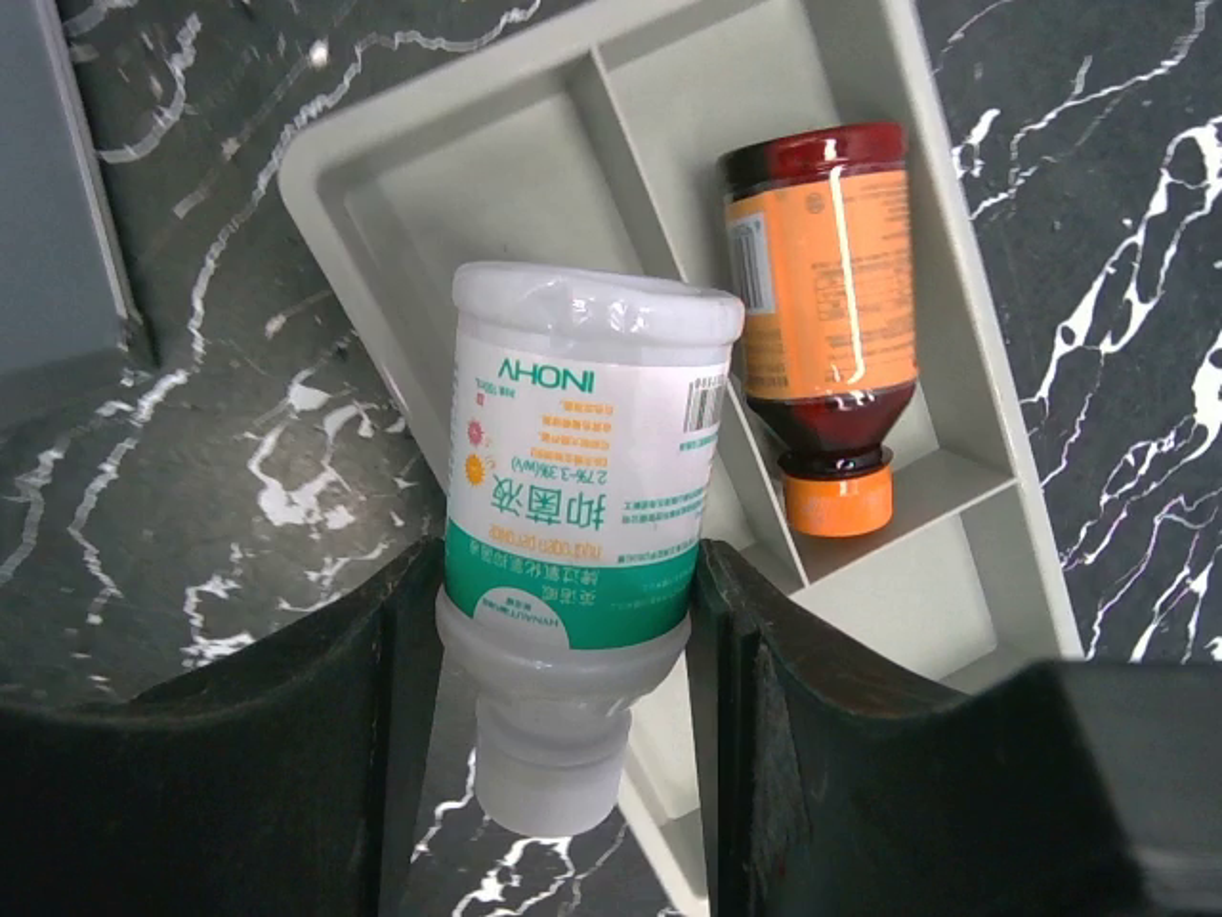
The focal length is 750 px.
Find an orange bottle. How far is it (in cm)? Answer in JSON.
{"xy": [816, 201], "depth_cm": 16.5}
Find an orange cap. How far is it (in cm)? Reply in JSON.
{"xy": [846, 507], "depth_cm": 19.3}
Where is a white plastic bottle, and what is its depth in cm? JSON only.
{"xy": [587, 373], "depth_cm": 10.2}
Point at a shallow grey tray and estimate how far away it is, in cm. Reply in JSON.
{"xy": [566, 144], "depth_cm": 19.0}
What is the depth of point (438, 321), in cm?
19.6
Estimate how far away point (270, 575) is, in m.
0.206
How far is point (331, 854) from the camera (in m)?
0.072
